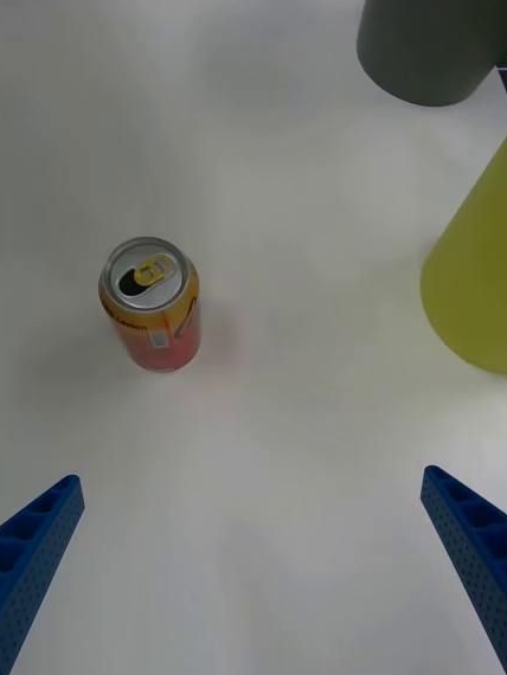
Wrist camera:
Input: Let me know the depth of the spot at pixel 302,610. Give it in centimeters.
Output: About 34.0 cm.
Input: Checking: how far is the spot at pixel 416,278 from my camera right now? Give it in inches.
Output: Close to 17.8 in.
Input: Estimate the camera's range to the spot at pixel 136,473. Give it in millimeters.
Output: 362 mm from the camera.
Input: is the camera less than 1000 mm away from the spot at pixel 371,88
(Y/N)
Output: Y
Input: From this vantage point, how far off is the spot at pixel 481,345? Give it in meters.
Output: 0.391 m.
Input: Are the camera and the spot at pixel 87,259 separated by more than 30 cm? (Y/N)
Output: Y
